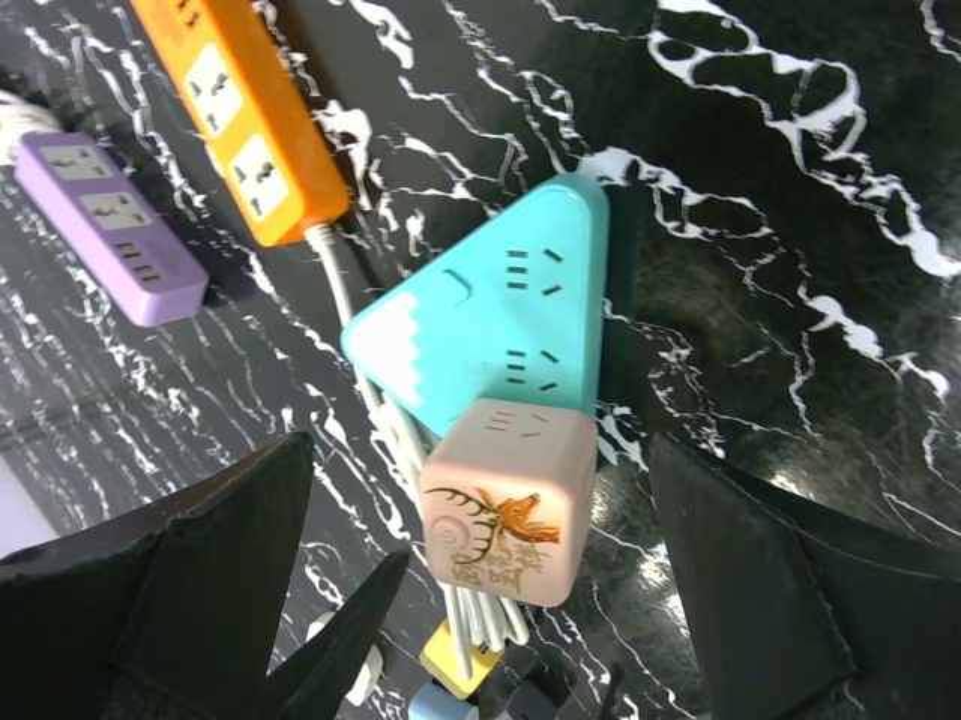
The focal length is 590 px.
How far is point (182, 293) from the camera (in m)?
0.394
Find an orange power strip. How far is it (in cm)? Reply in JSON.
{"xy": [241, 113], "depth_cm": 29.2}
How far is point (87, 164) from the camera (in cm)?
41.3
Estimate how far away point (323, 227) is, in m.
0.316
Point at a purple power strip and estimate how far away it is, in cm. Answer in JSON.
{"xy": [105, 224], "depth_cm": 38.9}
